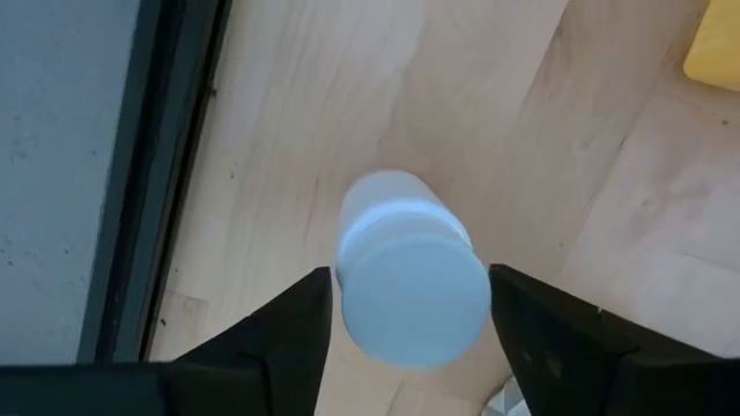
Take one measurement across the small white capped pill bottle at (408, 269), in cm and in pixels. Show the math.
Real size ≈ 3.3 cm
Edge pixels: (338, 286), (476, 253)
Apparent size = √((476 − 338)² + (286 − 253)²) = 142 px
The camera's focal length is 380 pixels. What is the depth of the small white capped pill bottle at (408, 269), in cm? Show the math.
Depth = focal length × real size ÷ apparent size = 380 × 3.3 ÷ 142 = 8.8 cm
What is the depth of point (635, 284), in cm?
16.8
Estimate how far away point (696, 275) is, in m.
0.168
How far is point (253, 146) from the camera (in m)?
0.141
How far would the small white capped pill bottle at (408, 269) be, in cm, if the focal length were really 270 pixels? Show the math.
Depth = focal length × real size ÷ apparent size = 270 × 3.3 ÷ 142 = 6.3 cm
